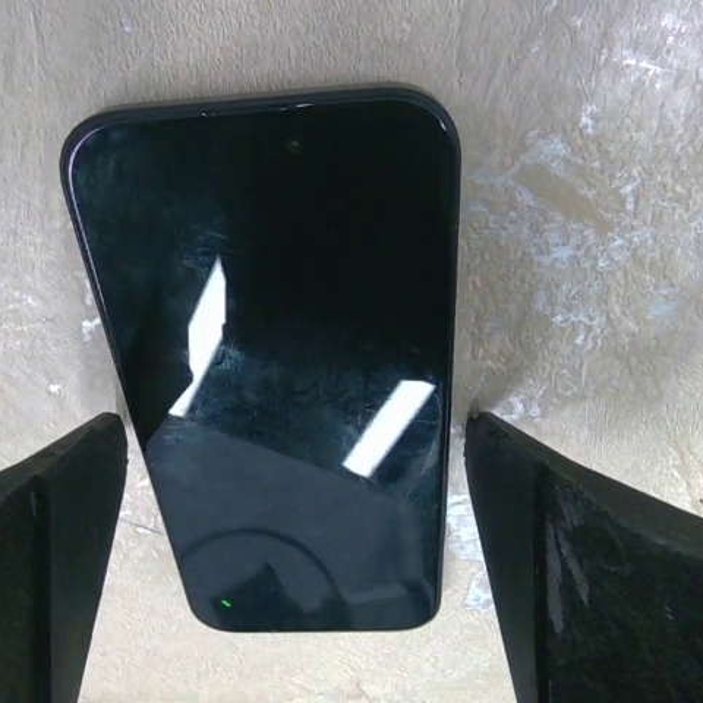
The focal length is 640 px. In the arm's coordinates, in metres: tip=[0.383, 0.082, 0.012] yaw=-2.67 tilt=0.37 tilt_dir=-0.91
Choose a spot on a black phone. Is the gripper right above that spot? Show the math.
Black phone: pixel (267, 205)
Going straight down, the gripper lands at: (296, 426)
Gap right in the picture: about -0.005 m
Gap up in the picture: about 0.053 m
Picture right, in the arm's axes = (cos(yaw), sin(yaw)) = (cos(-2.67), sin(-2.67)) = (-0.891, -0.454)
Picture up, in the arm's axes = (-sin(yaw), cos(yaw)) = (0.454, -0.891)
Move = gap right * picture right + gap up * picture up = -0.005 * (-0.891, -0.454) + 0.053 * (0.454, -0.891) = (0.029, -0.045) m
Target = tip + move = (0.383, 0.082) + (0.029, -0.045) = (0.412, 0.037) m
Distance to move = sqrt(0.029^2 + (-0.045)^2) = 0.054 m
Lined up (within 0.02 m)? 0.054 >= 0.02, so no
